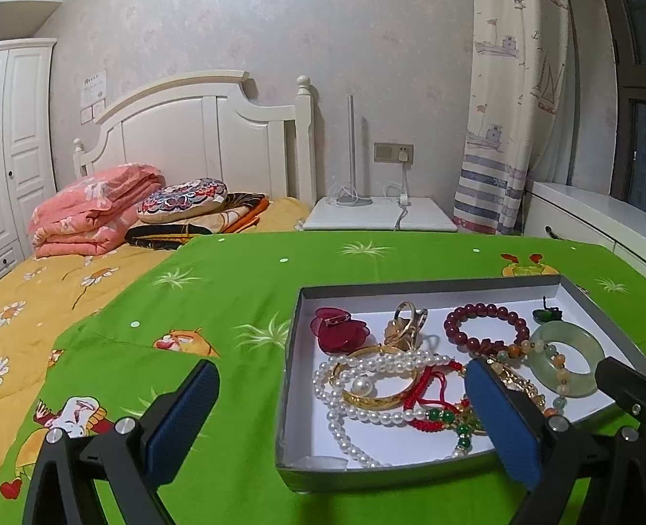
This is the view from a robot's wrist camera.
Question: Is the spot at pixel (x=536, y=80) more distant from the camera than 100 cm? True or false?
Answer: false

Question: Can you tell how far the spot at pixel (x=352, y=130) is from the camera?
Answer: The spot at pixel (x=352, y=130) sits about 117 cm away.

Question: Estimate depth: the spot at pixel (x=174, y=507).
Answer: 11 cm, roughly.

Question: Are the camera and the spot at pixel (x=290, y=101) separated by more than 200 cm? True or false?
Answer: false

Question: Where along the depth axis is the spot at pixel (x=473, y=491), counting from the camera?
Answer: About 11 cm from the camera.

